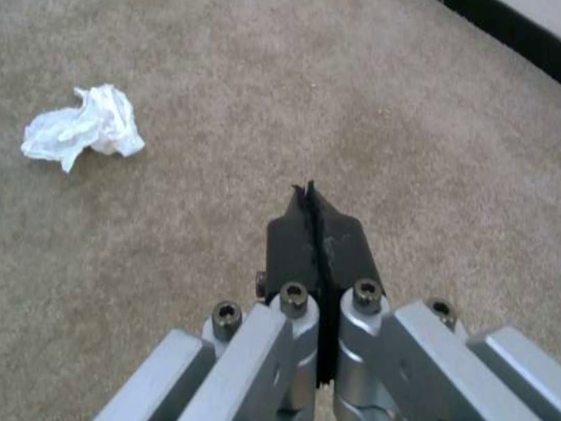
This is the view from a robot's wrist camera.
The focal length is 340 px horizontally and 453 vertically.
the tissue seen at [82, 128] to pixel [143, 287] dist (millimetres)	131
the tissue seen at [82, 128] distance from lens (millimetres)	316
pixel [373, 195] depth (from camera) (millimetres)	406
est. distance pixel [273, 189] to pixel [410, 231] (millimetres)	163
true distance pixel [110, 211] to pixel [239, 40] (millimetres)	291
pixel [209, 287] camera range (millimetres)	302
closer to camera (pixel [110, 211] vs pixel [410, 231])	pixel [110, 211]
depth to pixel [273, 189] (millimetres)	376
